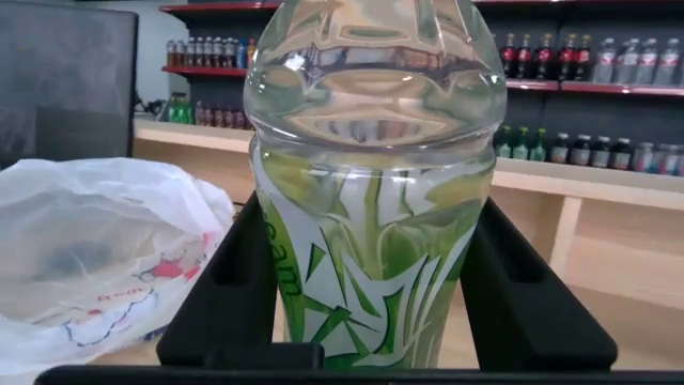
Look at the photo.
1. depth from camera for the point at (282, 265)
A rough figure will do. Tell me briefly.
87 millimetres from the camera.
2. distance from camera to the bag at pixel (96, 257)? A rough figure will do. Tell me briefly. Not visible? Then just say "n/a".
About 494 millimetres.
3. Point to a bottle, then give the depth in mm. Not visible? Then just say "n/a".
(374, 203), 75 millimetres
